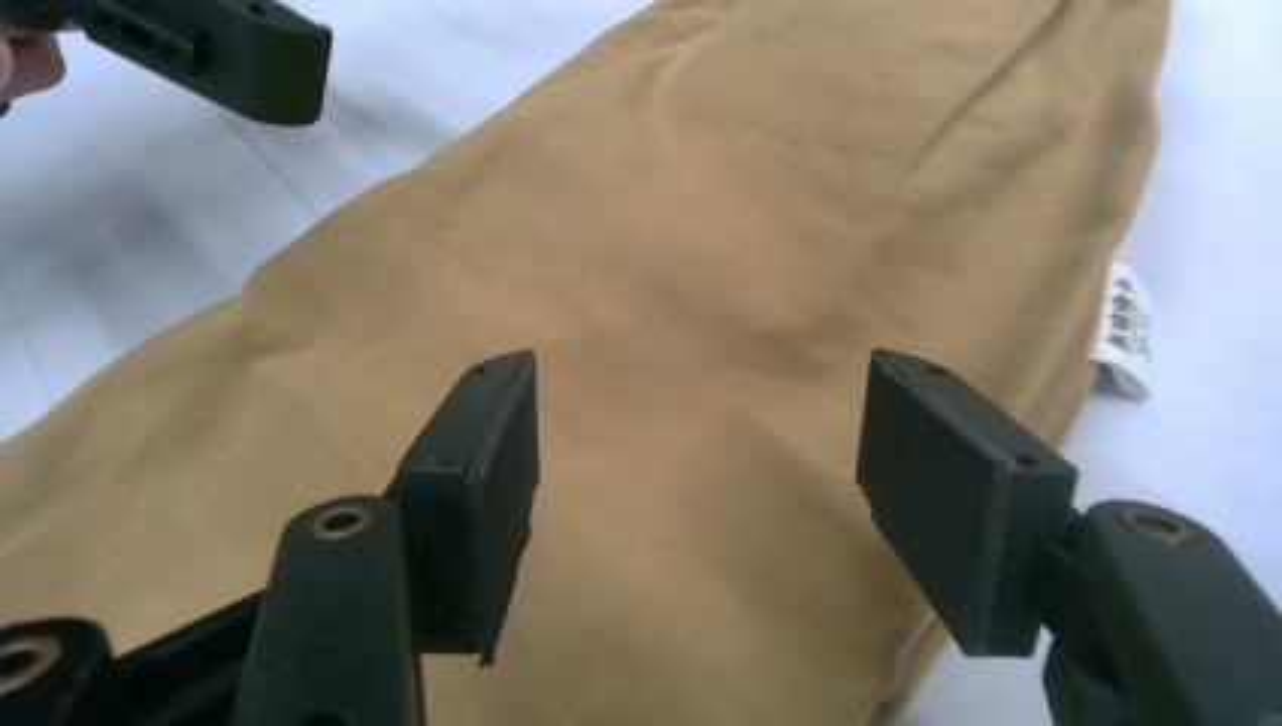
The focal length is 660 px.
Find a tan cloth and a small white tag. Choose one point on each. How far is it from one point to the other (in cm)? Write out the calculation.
Tan cloth: pixel (802, 183), depth ≈ 14.7 cm
Small white tag: pixel (1123, 355), depth ≈ 13.4 cm
Difference across the image ≈ 7.4 cm
Depth difference = 14.7 − 13.4 = 1.3 cm
Total distance = √(difference across the image² + depth difference²) = √(7.4² + 1.3²) = 7.5 cm
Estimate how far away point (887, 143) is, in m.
0.140
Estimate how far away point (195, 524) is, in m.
0.146
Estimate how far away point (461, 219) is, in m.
0.163
